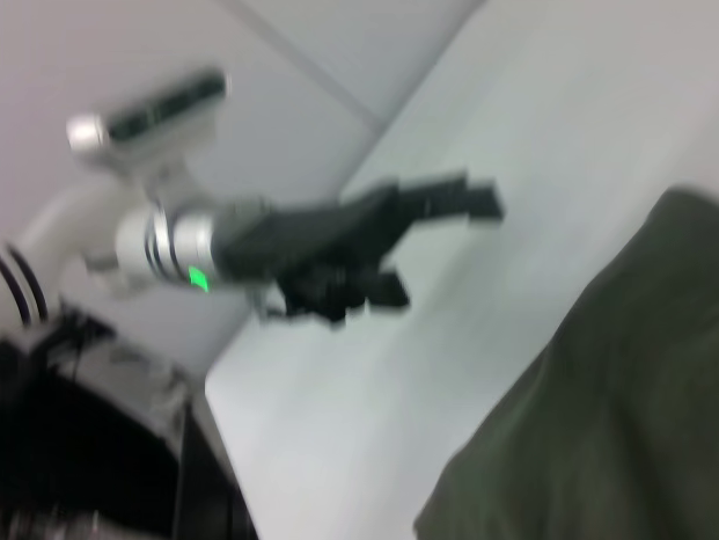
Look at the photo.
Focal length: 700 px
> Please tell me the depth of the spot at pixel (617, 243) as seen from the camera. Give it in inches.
approx. 16.5 inches
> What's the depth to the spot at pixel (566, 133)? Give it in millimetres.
approx. 540 millimetres
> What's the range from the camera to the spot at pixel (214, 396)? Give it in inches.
approx. 32.4 inches
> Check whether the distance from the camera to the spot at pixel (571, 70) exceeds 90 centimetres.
no
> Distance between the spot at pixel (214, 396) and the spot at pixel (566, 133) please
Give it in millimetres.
approx. 501 millimetres
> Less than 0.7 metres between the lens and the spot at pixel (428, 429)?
yes
